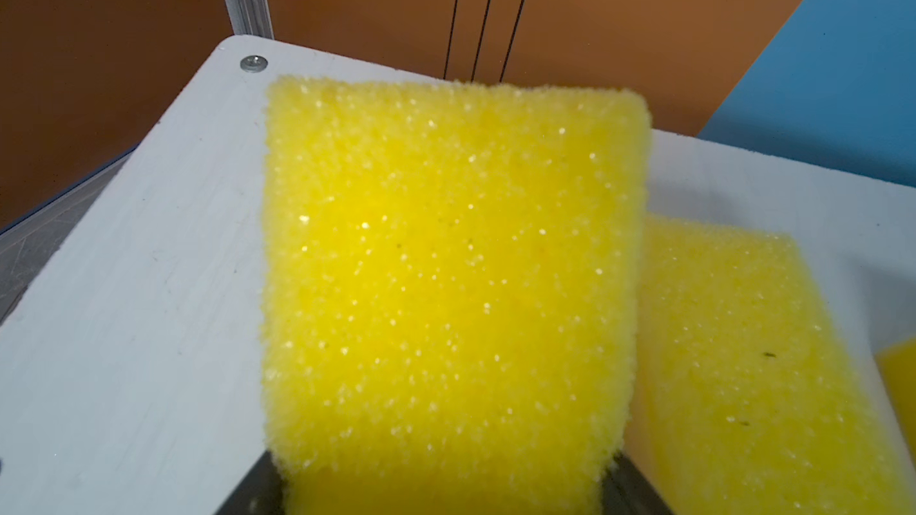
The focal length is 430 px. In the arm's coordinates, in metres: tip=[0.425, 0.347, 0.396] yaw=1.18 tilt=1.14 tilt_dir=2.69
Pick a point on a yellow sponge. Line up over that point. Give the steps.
Yellow sponge: pixel (449, 280)
Where the gripper would land: (440, 475)
Offset right in the image: about -0.008 m (as if seen from straight overhead; perspective puts the point's pixel right of the landing spot)
Offset up in the image: about 0.014 m
Image right, in the arm's axes = (cos(yaw), sin(yaw)) = (cos(1.18), sin(1.18)) = (0.381, 0.925)
Image up, in the arm's axes = (-sin(yaw), cos(yaw)) = (-0.925, 0.381)
Move = offset right * image right + offset up * image up = -0.008 * (0.381, 0.925) + 0.014 * (-0.925, 0.381) = (-0.016, -0.002) m
New position = tip + move = (0.425, 0.347) + (-0.016, -0.002) = (0.409, 0.345) m
Distance to move = sqrt((-0.016)^2 + (-0.002)^2) = 0.016 m
Lined up before the move (within 0.02 m)? 0.016 < 0.02, so yes
